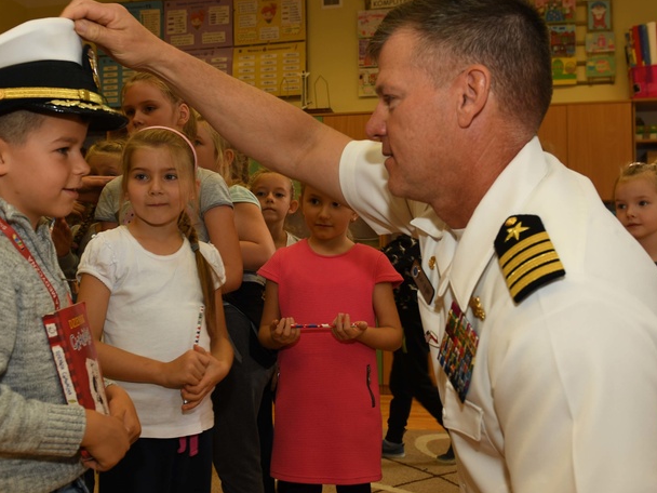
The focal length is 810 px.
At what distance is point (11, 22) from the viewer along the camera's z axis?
7.91 m

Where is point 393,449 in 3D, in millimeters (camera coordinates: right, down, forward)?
(353, 1099, 4376)

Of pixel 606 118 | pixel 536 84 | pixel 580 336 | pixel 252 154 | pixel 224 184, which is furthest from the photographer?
pixel 606 118

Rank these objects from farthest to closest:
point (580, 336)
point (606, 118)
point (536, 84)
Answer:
point (606, 118) → point (536, 84) → point (580, 336)

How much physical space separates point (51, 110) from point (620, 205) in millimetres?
2428

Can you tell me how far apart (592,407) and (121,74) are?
7388 millimetres

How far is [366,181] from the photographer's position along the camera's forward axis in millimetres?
1829

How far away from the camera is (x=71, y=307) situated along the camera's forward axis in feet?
4.48

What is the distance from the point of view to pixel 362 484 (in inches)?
98.4

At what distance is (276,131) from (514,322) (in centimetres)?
99

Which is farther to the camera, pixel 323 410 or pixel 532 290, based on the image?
pixel 323 410

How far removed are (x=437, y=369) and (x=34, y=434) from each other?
2.13 ft

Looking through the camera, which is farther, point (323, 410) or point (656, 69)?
point (656, 69)

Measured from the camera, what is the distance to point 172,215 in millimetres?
2138

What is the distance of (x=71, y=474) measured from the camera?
1.36m

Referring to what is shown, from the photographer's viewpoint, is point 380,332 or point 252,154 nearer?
point 252,154

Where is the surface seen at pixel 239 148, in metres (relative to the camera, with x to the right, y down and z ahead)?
(-0.21, -0.23, 1.93)

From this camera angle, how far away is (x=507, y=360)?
1.04 m

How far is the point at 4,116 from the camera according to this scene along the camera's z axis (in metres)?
1.35

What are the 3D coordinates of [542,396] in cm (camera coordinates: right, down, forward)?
(26, 18, 99)

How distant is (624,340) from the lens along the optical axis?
99 cm

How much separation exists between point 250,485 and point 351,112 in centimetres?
507

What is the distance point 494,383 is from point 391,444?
11.2ft
